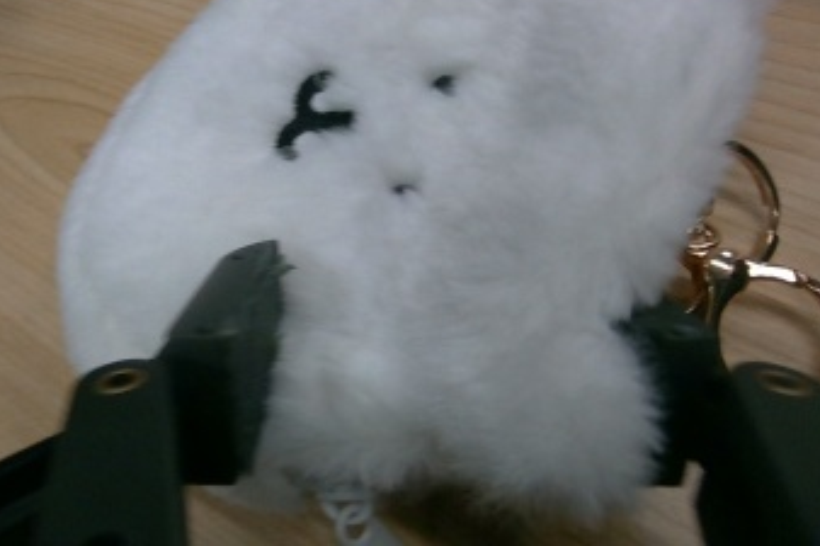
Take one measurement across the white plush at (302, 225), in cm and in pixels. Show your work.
Real size ~ 12.2 cm
Edge pixels: (67, 217), (683, 240)
Size in pixels = sqrt((683 - 67)**2 + (240 - 217)**2) = 616 px
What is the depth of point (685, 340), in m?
0.071
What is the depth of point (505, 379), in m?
0.079
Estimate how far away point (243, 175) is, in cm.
11.4
